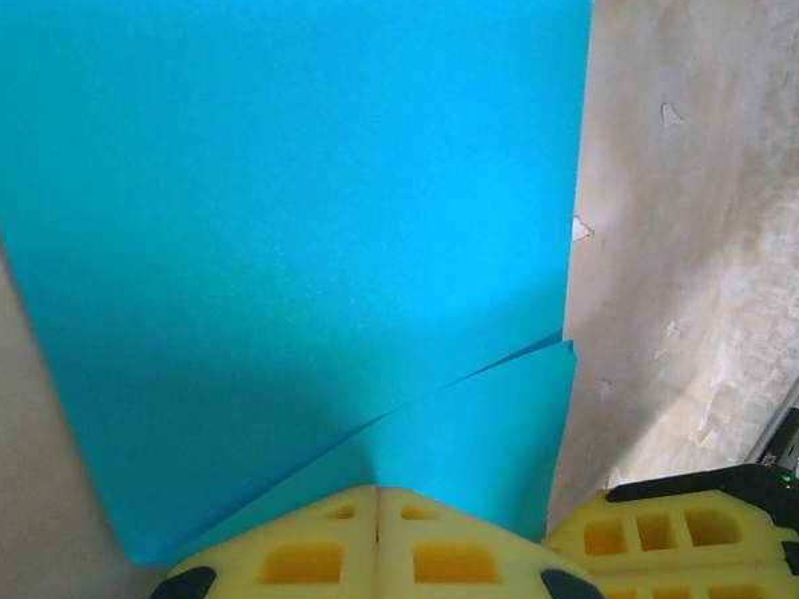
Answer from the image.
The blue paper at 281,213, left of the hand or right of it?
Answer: Left, that's it.
